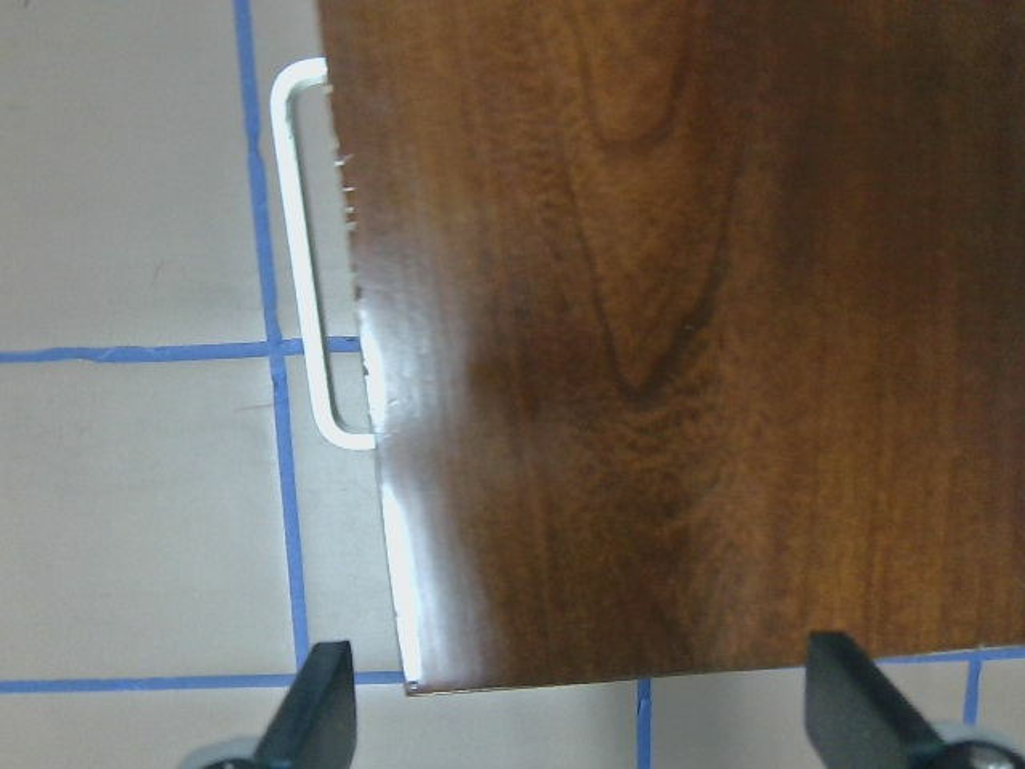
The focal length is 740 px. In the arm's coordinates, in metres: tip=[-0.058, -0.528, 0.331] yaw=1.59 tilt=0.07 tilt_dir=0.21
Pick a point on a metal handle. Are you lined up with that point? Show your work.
Metal handle: at (290, 84)
Where the gripper would land: (545, 483)
Gap right in the image: about -0.107 m
Gap up in the image: about 0.159 m
Image right, in the arm's axes = (cos(yaw), sin(yaw)) = (cos(1.59), sin(1.59)) = (-0.019, 1.000)
Image up, in the arm's axes = (-sin(yaw), cos(yaw)) = (-1.000, -0.019)
Move = gap right * image right + gap up * image up = -0.107 * (-0.019, 1.000) + 0.159 * (-1.000, -0.019) = (-0.157, -0.110) m
Goal = tip + move = (-0.058, -0.528) + (-0.157, -0.110) = (-0.215, -0.638) m
Distance to move = sqrt((-0.157)^2 + (-0.110)^2) = 0.192 m
Lined up (within 0.02 m)? 0.192 >= 0.02, so no
